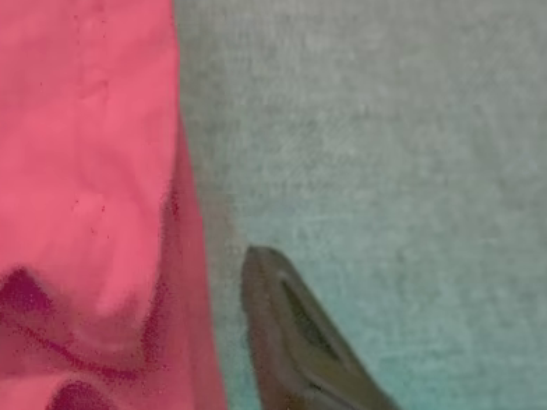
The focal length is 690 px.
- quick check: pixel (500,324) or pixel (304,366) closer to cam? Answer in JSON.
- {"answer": "pixel (304,366)"}
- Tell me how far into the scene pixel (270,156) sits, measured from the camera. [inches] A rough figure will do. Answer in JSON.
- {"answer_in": 5}
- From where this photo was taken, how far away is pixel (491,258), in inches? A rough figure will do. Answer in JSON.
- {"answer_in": 5}
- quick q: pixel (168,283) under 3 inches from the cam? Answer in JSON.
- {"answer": false}
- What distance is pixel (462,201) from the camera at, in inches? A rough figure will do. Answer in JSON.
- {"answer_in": 5}
